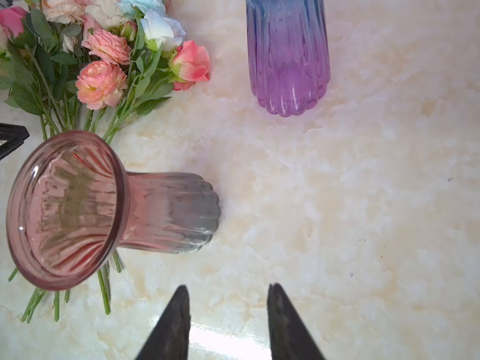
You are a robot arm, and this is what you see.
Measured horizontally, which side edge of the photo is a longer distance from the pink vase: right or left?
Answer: right
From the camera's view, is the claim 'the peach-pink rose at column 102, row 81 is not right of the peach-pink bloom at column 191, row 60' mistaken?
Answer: no
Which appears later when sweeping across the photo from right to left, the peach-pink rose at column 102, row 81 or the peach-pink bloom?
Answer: the peach-pink rose
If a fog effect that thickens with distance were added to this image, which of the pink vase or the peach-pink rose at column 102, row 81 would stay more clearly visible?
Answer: the pink vase
